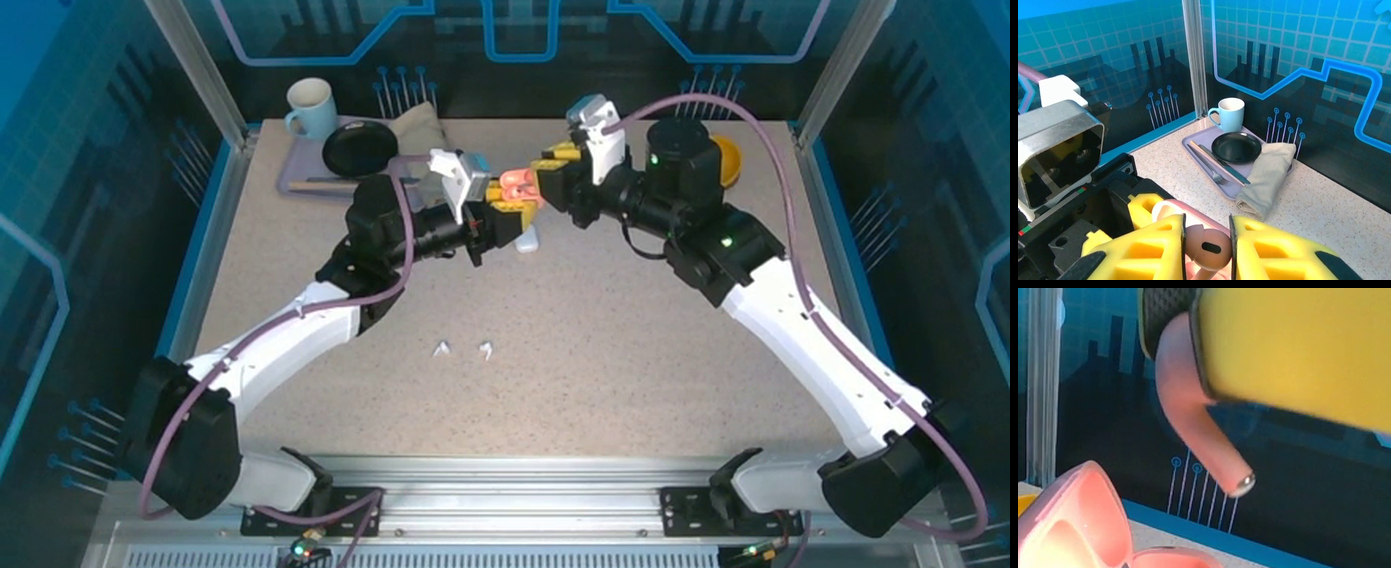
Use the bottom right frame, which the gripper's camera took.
The camera sees point (1117, 400) at a depth of 771 mm.
Along the camera's viewing axis, point (1261, 548) is 744 mm out.
Point (1260, 480) sits 729 mm from the camera.
Looking at point (1179, 491) and point (1198, 334), what sits nearer the lens is point (1198, 334).
Point (1176, 521) sits 776 mm from the camera.
Point (1343, 491) has a depth from the camera of 693 mm.
